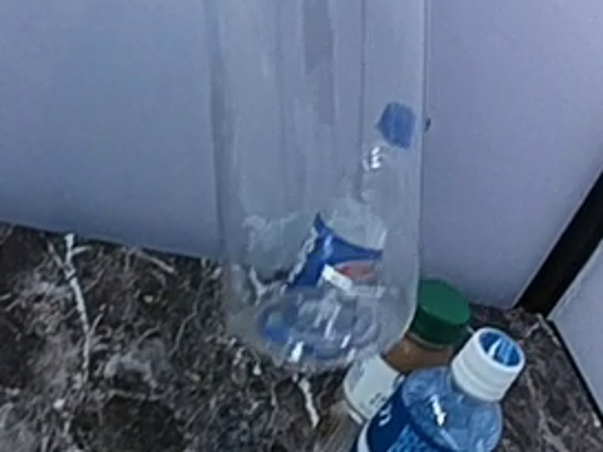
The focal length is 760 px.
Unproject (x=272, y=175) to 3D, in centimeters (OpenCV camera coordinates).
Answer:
(-0.9, -1.5, 22.9)

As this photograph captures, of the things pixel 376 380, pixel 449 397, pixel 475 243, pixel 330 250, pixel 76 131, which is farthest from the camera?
pixel 475 243

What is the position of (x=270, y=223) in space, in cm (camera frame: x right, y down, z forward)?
(-1.0, -0.1, 23.7)

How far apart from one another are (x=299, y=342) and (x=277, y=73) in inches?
3.73

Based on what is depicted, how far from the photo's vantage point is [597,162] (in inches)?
30.07

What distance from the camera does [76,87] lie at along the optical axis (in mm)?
604

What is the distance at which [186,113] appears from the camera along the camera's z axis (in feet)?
2.102

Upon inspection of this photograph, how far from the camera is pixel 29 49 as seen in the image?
57.6 centimetres

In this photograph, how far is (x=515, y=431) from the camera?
637 millimetres

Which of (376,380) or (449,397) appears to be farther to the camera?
(376,380)

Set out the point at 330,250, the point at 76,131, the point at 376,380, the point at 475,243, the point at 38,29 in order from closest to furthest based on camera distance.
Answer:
the point at 330,250, the point at 376,380, the point at 38,29, the point at 76,131, the point at 475,243

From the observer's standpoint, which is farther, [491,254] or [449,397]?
[491,254]

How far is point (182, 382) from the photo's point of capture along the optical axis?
545 millimetres

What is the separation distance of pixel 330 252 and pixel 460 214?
0.549 metres

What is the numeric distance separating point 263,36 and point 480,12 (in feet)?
1.554

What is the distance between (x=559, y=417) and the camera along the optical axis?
0.676m

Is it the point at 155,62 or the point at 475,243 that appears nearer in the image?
the point at 155,62

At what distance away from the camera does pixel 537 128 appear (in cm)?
72.2

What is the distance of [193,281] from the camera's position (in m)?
0.642

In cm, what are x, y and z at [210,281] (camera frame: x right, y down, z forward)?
(-7.8, 4.8, 65.1)

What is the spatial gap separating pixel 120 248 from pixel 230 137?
1.415ft

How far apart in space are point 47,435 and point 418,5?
374mm

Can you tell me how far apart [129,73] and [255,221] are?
1.339 ft
